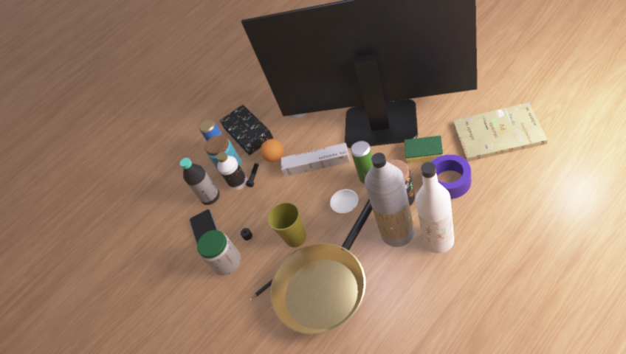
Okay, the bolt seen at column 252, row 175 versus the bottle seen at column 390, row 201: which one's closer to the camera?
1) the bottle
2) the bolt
1
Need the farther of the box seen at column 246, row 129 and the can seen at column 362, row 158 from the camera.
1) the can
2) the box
2
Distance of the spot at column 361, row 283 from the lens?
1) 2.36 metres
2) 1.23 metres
2
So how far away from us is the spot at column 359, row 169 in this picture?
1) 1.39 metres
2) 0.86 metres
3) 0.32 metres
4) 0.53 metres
1
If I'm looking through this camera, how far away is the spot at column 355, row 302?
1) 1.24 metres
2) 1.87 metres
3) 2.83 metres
1
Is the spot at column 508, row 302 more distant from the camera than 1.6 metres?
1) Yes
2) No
2
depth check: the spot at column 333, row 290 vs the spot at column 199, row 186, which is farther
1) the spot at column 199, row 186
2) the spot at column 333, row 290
1
